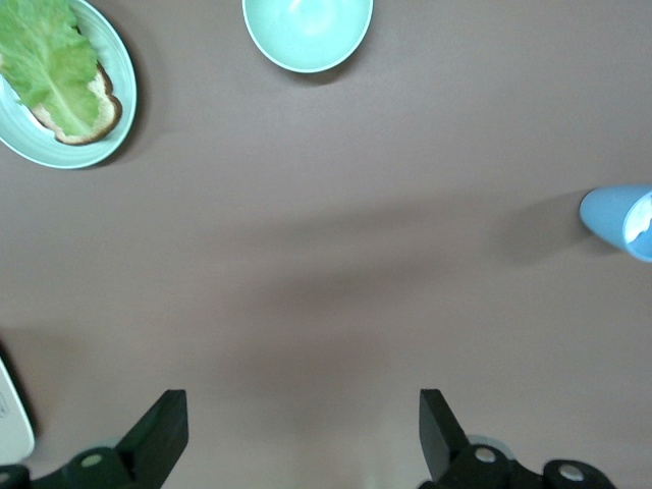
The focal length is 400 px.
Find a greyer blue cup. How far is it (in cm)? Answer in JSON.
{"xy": [622, 216], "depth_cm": 40.9}
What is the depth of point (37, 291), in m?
0.56
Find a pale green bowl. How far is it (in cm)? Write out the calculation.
Pixel: (305, 31)
Opposite edges: (251, 37), (364, 37)
Apparent size = 364 - 251 = 113 px
Physical size: about 12.1 cm
Depth = focal length * physical size / apparent size = 400 * 12.1 / 113 = 42.8 cm
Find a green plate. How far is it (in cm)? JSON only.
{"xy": [124, 86], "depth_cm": 47.6}
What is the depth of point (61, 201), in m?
0.52
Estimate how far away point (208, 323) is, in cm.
56.3
